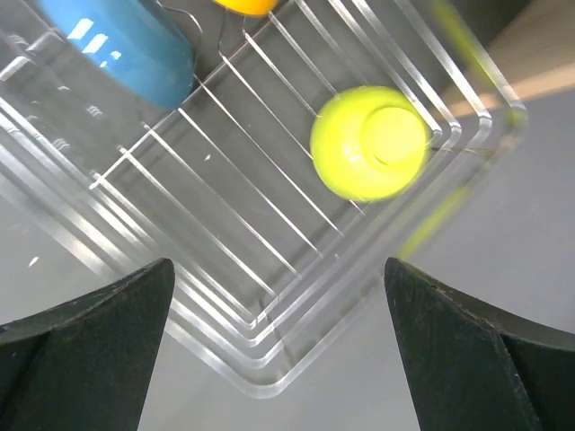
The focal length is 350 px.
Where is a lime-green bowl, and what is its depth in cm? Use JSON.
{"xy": [368, 144], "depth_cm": 28.9}
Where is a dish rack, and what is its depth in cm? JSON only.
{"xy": [210, 186], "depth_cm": 34.8}
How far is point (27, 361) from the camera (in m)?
0.064
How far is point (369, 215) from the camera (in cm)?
38.5
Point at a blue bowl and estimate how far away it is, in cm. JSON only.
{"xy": [128, 38], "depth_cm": 23.2}
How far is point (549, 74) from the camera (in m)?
0.242
